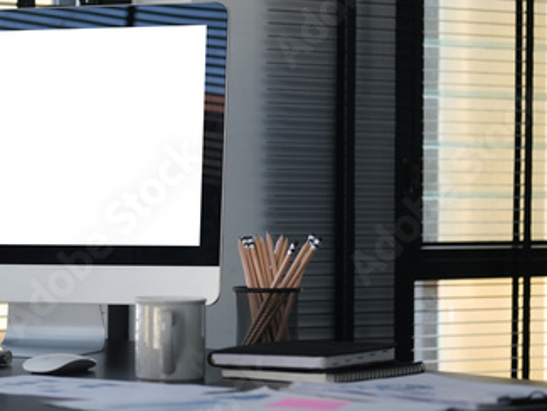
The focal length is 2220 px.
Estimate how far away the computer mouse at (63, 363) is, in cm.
300.4
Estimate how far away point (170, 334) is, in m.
2.959
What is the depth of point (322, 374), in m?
2.907
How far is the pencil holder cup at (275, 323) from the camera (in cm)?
320.8
